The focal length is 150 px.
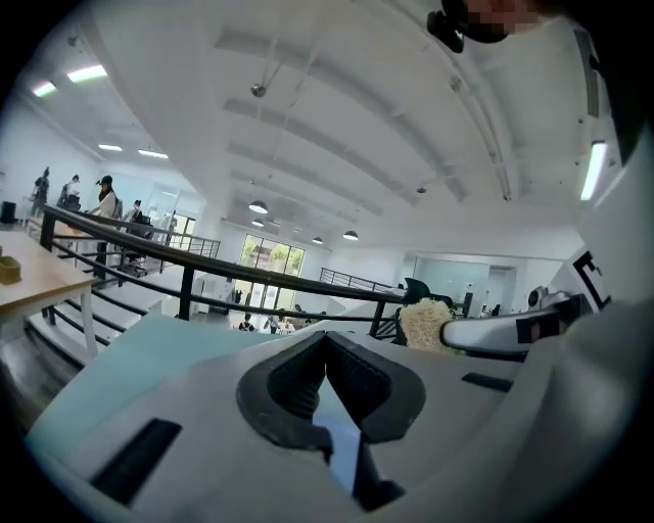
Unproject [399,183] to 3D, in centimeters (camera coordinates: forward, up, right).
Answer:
(364.7, 188.1, 198.9)

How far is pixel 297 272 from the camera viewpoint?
6.46 metres

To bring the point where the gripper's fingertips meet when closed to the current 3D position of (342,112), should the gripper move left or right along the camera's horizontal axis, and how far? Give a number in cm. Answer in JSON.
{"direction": "right", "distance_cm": 31.3}

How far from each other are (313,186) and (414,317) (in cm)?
508.1

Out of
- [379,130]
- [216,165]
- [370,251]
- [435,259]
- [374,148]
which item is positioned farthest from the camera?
[370,251]

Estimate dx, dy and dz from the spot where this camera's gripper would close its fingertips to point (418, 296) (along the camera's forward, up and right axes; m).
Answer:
(0.885, -0.263, 0.678)

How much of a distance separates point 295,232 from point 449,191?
228.15 inches

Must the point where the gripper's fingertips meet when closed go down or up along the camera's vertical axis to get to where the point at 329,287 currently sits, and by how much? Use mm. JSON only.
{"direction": "down", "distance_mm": 174}

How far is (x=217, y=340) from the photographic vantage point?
1.542ft

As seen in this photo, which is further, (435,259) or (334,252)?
(334,252)

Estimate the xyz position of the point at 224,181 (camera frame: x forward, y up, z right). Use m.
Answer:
(4.419, 2.486, -3.440)

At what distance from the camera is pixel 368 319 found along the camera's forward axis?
1154mm

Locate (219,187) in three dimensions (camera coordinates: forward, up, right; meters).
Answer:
(4.300, 2.219, -3.527)

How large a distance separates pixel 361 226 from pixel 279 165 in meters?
3.79

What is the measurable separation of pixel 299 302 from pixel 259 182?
5.21 m

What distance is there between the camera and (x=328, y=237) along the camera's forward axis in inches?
267.71

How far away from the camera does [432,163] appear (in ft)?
7.90

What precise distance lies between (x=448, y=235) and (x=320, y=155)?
3.75 meters

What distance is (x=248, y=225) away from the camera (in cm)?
617.8

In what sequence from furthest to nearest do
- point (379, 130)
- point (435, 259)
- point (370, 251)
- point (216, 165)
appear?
point (370, 251) > point (435, 259) > point (216, 165) > point (379, 130)

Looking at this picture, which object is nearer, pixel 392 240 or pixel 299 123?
pixel 299 123

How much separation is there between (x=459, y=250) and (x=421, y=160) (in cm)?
208.0

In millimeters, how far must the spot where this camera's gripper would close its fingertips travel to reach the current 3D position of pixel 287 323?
6011

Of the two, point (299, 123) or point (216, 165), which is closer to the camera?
point (299, 123)

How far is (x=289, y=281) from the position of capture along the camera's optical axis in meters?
0.89

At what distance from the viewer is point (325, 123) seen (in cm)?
243.5

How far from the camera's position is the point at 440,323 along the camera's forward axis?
111mm
